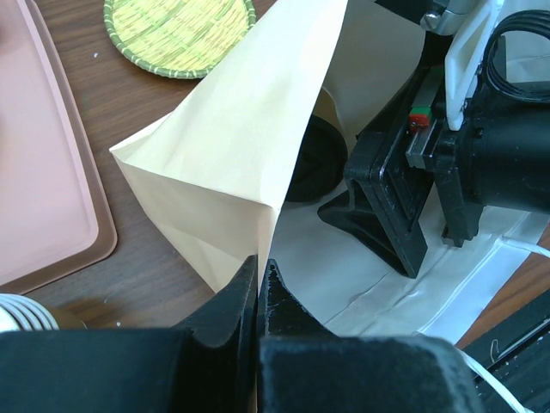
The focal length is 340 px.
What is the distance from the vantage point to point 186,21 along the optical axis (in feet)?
1.372

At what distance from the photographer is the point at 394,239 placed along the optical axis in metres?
0.158

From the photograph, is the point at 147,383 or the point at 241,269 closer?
the point at 147,383

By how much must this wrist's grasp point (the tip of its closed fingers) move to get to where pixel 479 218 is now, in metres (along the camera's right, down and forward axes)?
(0.108, -0.020, 0.019)

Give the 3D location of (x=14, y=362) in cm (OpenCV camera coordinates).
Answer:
(-2.5, 1.5, 3.2)

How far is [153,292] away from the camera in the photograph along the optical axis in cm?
33.7

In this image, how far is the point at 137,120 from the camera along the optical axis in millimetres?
382

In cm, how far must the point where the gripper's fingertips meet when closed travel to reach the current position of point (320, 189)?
16.2

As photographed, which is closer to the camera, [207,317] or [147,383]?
[147,383]

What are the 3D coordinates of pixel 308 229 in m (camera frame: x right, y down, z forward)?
(0.025, 0.018, 0.309)

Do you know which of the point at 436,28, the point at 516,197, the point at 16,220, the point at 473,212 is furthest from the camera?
the point at 16,220

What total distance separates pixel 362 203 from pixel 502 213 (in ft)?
0.258

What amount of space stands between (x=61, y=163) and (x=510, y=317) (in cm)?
53.5

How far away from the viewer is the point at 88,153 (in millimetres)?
356

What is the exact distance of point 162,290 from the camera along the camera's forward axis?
339 millimetres

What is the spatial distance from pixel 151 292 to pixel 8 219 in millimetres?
151

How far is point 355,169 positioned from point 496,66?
7.7 centimetres

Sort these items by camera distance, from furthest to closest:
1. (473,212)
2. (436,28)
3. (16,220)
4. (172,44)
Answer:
(172,44)
(16,220)
(473,212)
(436,28)

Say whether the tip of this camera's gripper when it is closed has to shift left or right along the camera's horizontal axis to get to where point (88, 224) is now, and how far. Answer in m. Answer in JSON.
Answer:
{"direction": "left", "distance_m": 0.180}

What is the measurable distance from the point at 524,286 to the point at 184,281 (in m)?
0.409

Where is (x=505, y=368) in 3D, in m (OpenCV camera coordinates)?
(0.258, 0.182, 0.379)

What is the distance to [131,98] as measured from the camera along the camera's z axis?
1.274 feet

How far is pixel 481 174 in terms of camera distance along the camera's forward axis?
0.462 ft

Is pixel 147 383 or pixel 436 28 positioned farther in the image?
pixel 436 28

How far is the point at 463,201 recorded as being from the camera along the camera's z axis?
0.147m

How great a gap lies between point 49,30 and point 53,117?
12.7cm

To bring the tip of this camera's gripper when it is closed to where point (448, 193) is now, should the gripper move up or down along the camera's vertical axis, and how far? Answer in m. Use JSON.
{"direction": "up", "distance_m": 0.031}
